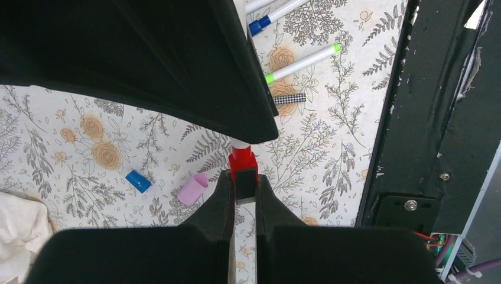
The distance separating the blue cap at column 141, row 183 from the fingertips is 23.3 cm.
